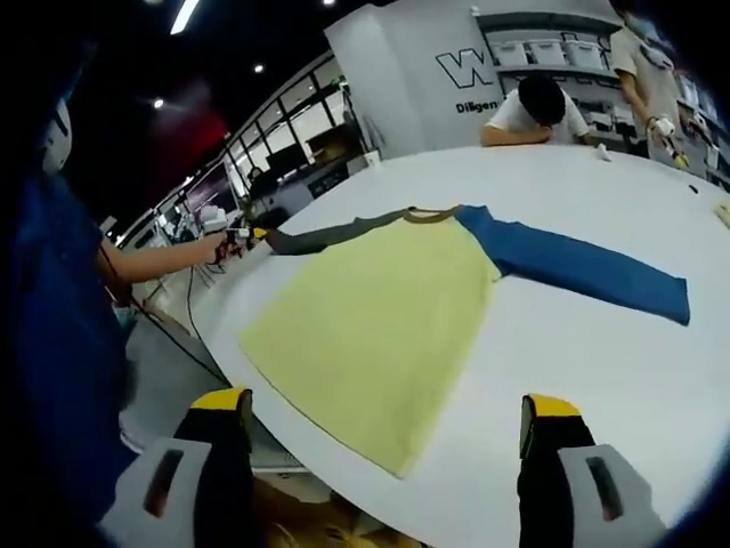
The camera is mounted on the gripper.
The camera is separated from the shirt at (375, 332) by 29 cm.
Depth comparison of the spot at pixel (505, 283) and the spot at pixel (477, 112): the farther is the spot at pixel (477, 112).
The spot at pixel (268, 110) appears at a camera distance of 355 cm.
The range from the camera to the spot at pixel (543, 248) is 28 cm.
The segment joining the spot at pixel (505, 283) and the spot at pixel (204, 232) has a length of 65 cm.
In this photo, of the spot at pixel (343, 488) and the spot at pixel (204, 232), the one closer to the camera is the spot at pixel (343, 488).
From where the picture was taken, the spot at pixel (359, 113) is about 222 cm away.
